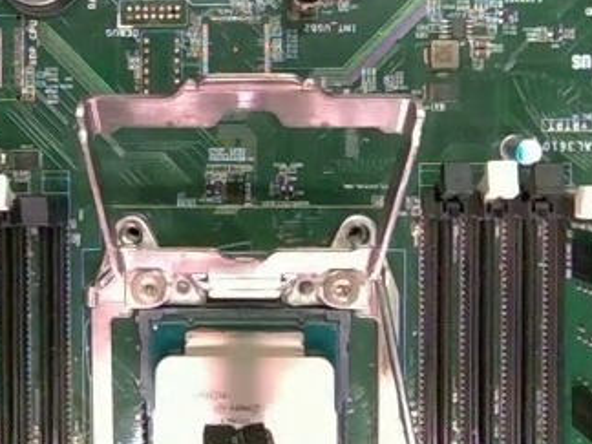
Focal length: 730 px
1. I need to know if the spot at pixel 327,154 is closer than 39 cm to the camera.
Yep
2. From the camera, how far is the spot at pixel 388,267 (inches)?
Roughly 7 in from the viewpoint.
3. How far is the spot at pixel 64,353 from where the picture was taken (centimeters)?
Around 18 cm.
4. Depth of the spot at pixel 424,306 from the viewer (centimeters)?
The spot at pixel 424,306 sits about 18 cm away.
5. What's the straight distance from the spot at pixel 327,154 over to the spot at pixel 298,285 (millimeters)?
Roughly 33 mm in a straight line.
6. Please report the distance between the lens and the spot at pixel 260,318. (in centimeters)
Its depth is about 18 cm.
